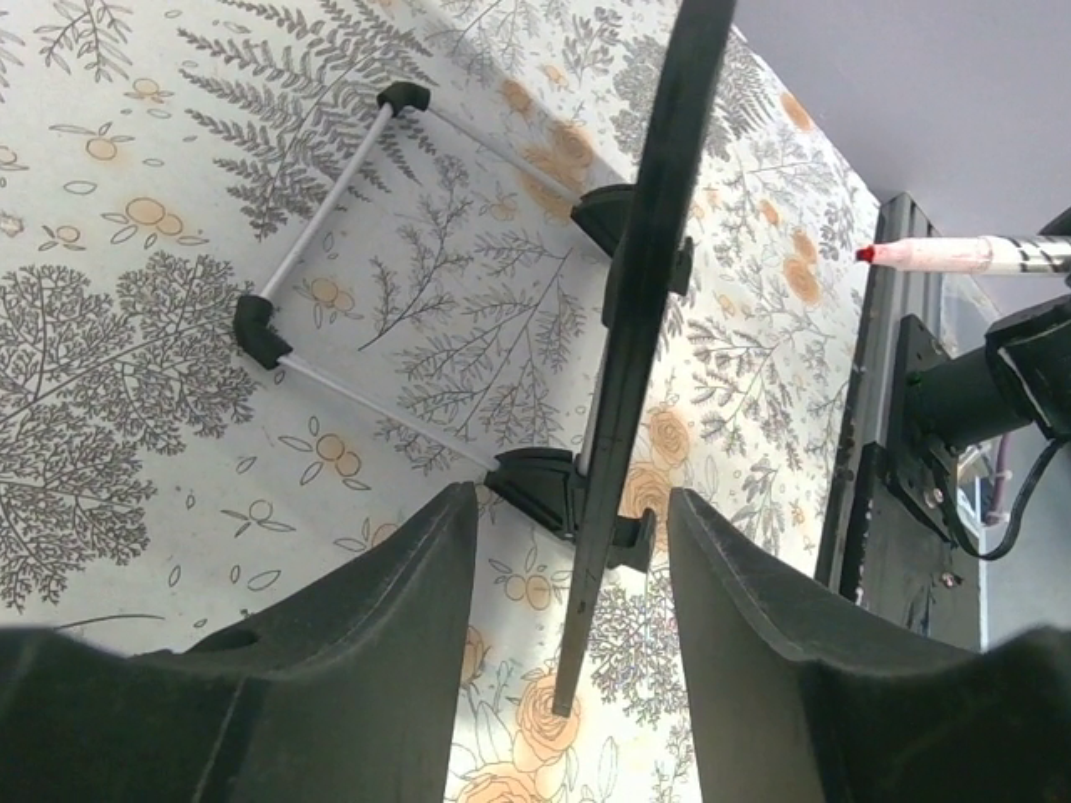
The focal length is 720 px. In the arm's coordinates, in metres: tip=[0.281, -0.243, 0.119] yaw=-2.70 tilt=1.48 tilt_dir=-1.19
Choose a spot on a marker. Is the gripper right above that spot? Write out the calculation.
Marker: at (934, 255)
Where the gripper would land: (369, 624)
Gap right in the picture ≈ 0.063 m
Gap up in the picture ≈ 0.060 m
Picture right, in the arm's axes = (cos(yaw), sin(yaw)) = (cos(-2.70), sin(-2.70)) = (-0.904, -0.427)
Picture up, in the arm's axes = (-sin(yaw), cos(yaw)) = (0.427, -0.904)
Move = gap right × picture right + gap up × picture up = 0.063 × (-0.904, -0.427) + 0.060 × (0.427, -0.904) = (-0.031, -0.081) m
Goal = tip + move = (0.281, -0.243) + (-0.031, -0.081) = (0.250, -0.324) m
Length of the move = √((-0.031)² + (-0.081)²) = 0.087 m
Lined up (within 0.02 m)? 0.087 ≥ 0.02, so no
